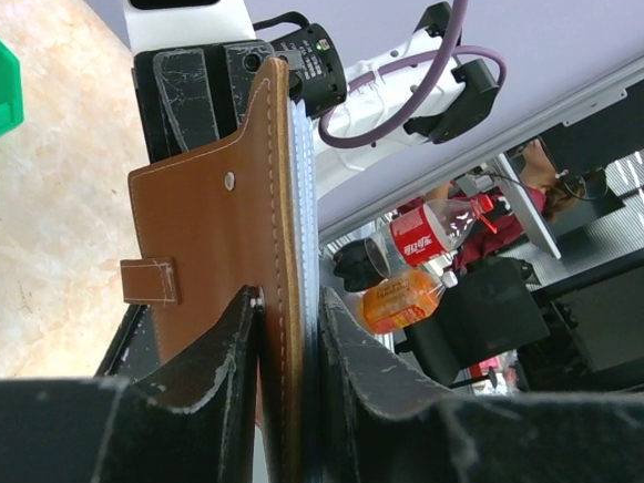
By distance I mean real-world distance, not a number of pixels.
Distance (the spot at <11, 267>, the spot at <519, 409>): 488 mm
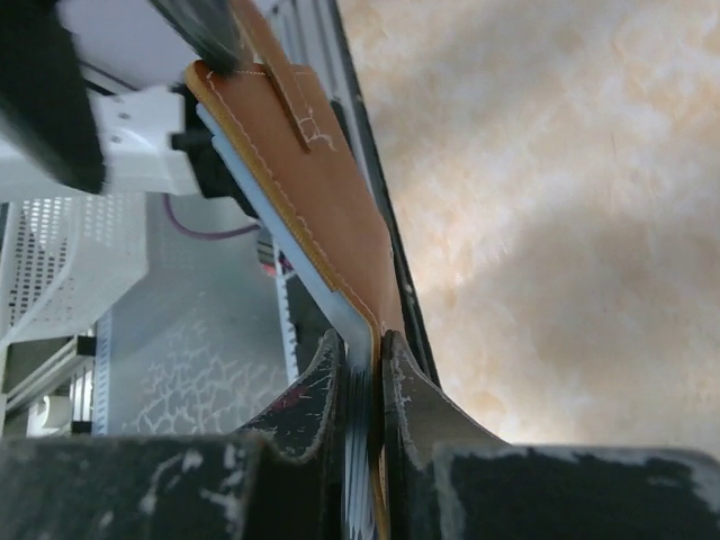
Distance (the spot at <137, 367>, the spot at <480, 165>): 483 mm
